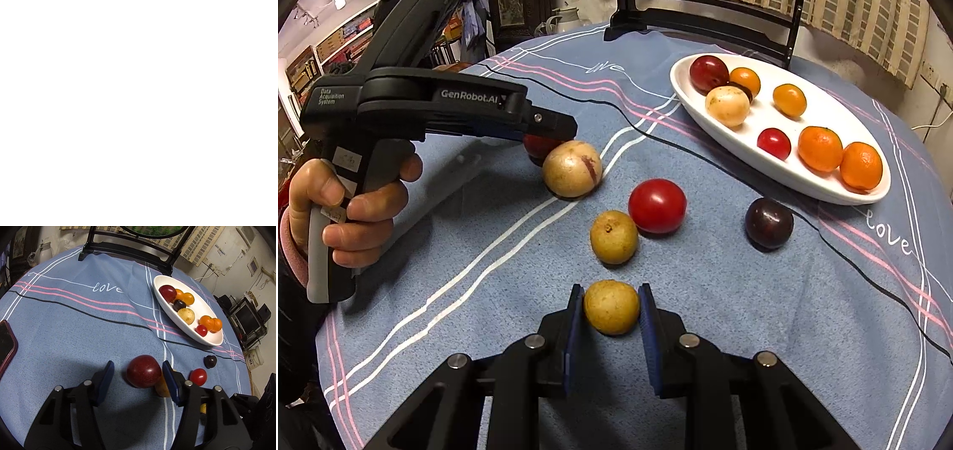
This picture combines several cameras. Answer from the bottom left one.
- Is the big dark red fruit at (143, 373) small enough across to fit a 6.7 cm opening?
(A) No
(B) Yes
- B
